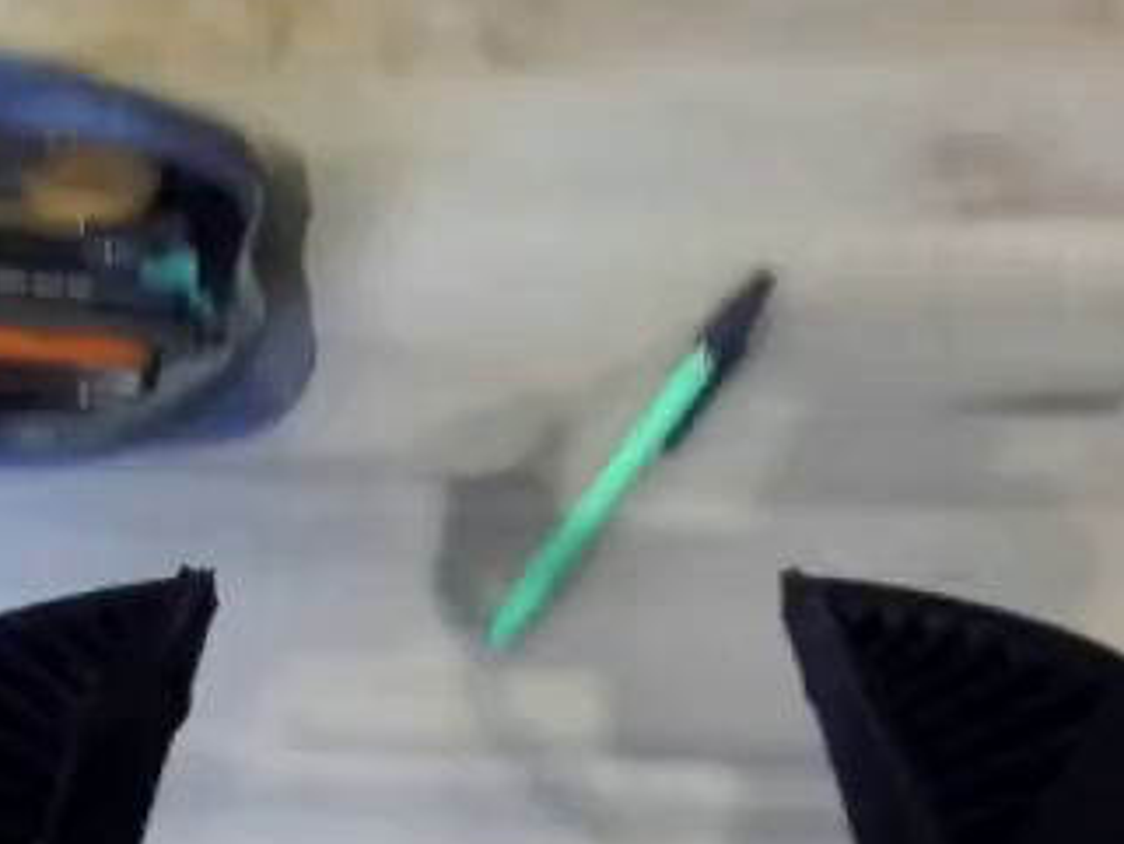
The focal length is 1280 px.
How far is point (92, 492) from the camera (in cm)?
42.8
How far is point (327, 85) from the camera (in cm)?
41.4
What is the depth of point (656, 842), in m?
0.41
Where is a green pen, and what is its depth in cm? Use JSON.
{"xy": [667, 418], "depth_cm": 39.7}
